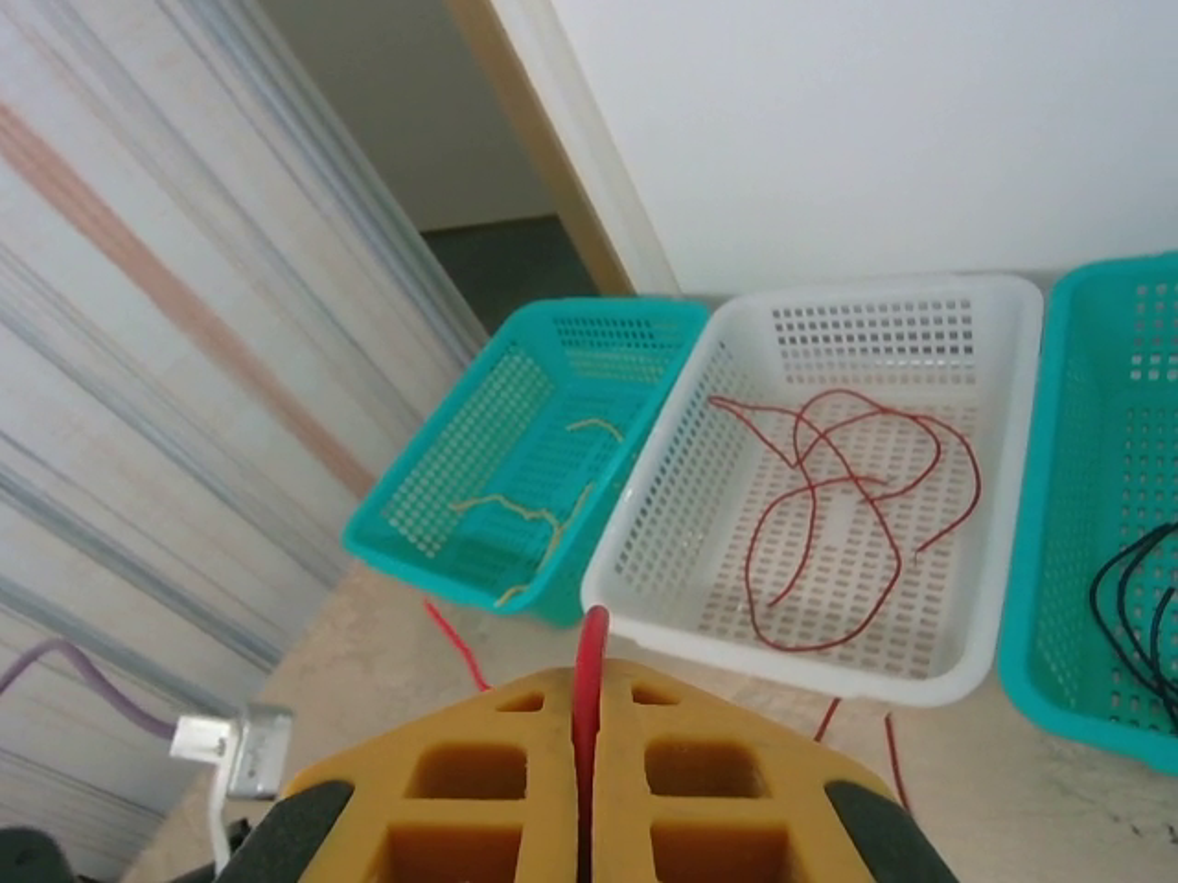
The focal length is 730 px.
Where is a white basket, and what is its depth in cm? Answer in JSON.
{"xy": [943, 348], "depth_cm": 60.2}
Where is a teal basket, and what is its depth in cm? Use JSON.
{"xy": [575, 372], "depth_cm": 85.4}
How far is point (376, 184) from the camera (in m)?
0.86
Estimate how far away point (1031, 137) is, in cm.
54.0
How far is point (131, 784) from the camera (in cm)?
73.1
